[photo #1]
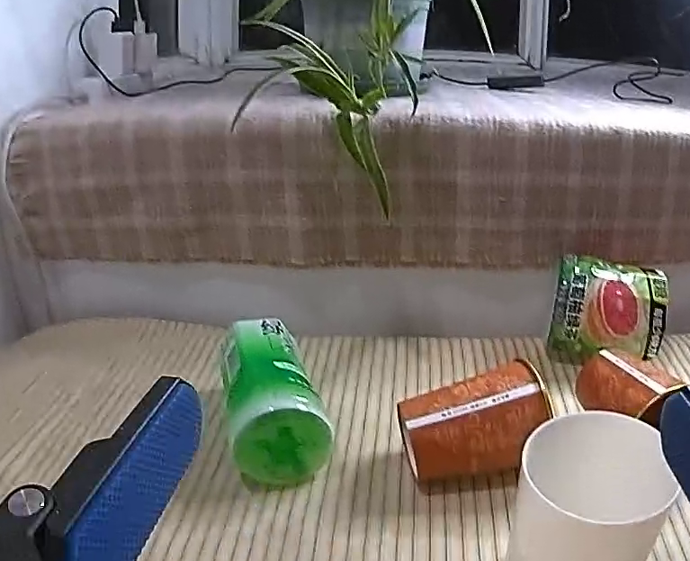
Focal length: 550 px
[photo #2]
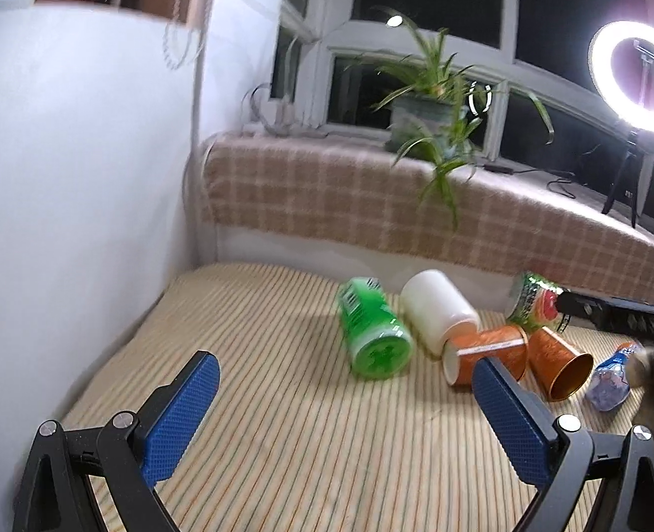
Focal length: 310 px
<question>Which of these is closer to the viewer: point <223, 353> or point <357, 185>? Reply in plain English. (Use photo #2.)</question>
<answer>Looks like point <223, 353>.</answer>
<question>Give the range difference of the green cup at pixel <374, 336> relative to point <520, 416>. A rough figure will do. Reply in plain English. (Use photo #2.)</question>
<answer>Roughly 9 inches farther from the camera.</answer>
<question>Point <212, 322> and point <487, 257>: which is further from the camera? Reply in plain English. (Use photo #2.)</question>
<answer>The farther one is point <487, 257>.</answer>
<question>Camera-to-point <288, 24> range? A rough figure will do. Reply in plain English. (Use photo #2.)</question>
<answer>It's 26 inches away.</answer>
